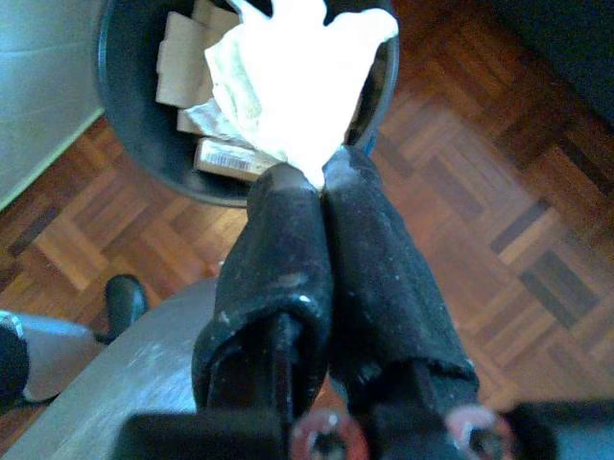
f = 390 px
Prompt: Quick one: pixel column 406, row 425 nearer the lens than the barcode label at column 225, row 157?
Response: yes

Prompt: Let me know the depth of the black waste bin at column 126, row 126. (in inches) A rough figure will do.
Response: 15 in

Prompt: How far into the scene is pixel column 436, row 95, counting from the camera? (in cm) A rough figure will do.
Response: 62 cm

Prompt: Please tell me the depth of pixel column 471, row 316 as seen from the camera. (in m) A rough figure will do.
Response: 0.65 m

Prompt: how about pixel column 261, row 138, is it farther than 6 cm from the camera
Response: yes

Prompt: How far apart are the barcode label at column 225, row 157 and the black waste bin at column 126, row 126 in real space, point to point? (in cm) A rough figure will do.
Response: 11 cm

